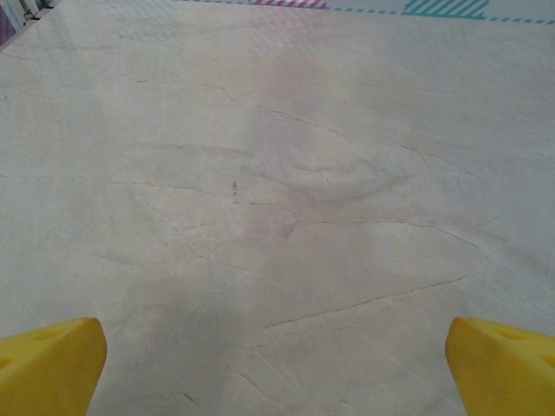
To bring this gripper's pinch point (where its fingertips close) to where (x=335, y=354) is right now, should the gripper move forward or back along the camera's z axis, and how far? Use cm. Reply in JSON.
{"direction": "forward", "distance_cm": 4.8}

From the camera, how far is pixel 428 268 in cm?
16.7

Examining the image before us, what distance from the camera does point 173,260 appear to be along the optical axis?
0.546 ft

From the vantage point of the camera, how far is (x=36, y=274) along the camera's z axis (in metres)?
0.160

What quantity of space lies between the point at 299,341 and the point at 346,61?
0.241 m

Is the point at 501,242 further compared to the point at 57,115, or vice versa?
the point at 57,115

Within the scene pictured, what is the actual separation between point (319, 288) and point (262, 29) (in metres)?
0.268

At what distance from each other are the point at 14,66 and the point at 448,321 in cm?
35.4

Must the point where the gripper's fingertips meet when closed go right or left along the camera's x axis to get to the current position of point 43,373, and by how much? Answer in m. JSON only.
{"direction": "left", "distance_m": 0.048}

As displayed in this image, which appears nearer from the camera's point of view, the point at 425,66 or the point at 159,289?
the point at 159,289

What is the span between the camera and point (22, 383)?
6.4 centimetres

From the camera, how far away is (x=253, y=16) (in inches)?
13.54

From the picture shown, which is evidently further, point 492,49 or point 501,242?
point 492,49

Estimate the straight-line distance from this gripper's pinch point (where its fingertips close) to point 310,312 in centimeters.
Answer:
6.2

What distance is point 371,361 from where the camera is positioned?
0.140m

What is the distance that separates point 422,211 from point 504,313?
63 millimetres

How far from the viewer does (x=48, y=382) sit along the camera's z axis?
2.83 inches

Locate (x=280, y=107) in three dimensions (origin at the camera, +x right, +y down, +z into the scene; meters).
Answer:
(0.006, -0.074, 0.247)

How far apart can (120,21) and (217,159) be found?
224 millimetres

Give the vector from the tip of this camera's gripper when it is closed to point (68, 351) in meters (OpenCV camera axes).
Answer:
(-0.048, -0.002, -0.015)

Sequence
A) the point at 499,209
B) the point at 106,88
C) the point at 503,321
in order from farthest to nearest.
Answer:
the point at 106,88
the point at 499,209
the point at 503,321

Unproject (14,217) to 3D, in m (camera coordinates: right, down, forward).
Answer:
(-0.138, 0.004, 0.180)

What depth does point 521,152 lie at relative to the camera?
223 mm

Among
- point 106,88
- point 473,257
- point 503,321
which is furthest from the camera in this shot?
point 106,88

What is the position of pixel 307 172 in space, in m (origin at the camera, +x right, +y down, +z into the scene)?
(0.021, -0.022, 0.206)

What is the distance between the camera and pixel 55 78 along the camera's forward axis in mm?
264

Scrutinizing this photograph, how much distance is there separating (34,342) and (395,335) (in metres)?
0.130
